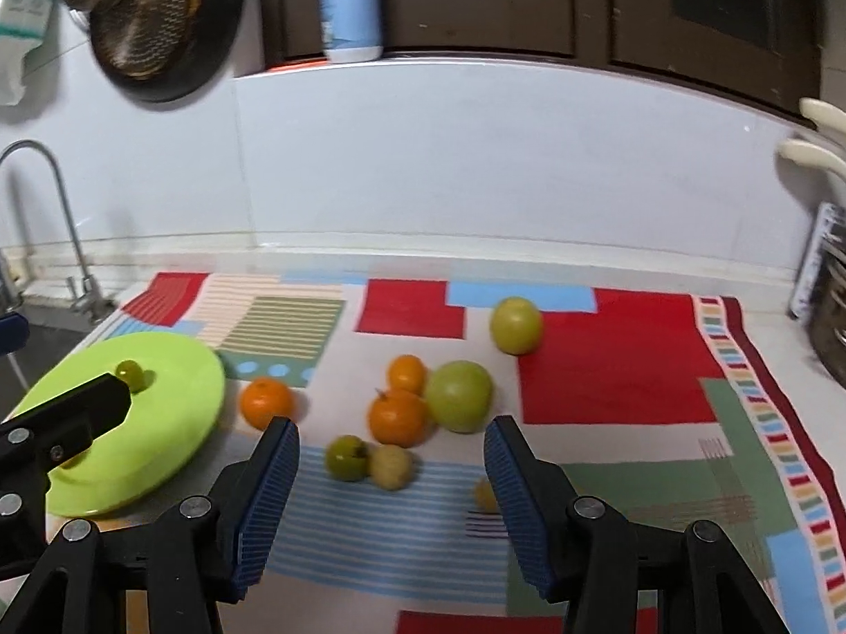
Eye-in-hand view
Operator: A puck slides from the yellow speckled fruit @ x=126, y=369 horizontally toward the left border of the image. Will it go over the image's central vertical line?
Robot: no
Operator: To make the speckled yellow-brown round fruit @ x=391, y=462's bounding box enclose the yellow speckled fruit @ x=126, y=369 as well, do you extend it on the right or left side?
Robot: left
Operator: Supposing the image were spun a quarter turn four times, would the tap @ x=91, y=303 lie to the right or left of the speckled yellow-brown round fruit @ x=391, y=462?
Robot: left
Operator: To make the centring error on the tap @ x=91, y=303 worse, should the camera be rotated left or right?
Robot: right
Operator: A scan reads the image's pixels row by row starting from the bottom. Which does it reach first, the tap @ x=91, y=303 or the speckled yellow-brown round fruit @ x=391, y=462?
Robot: the speckled yellow-brown round fruit
